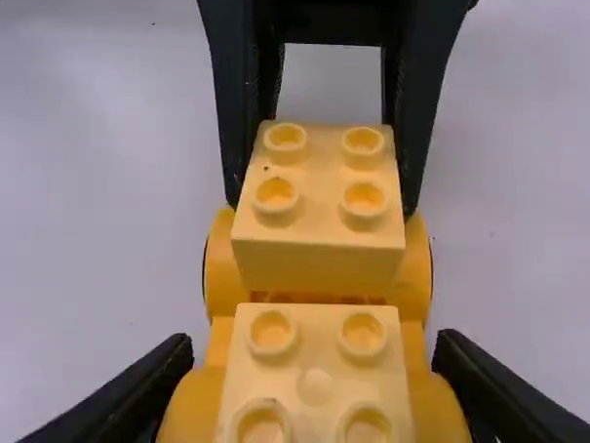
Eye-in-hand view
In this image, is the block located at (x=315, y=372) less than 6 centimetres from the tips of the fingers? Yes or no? yes
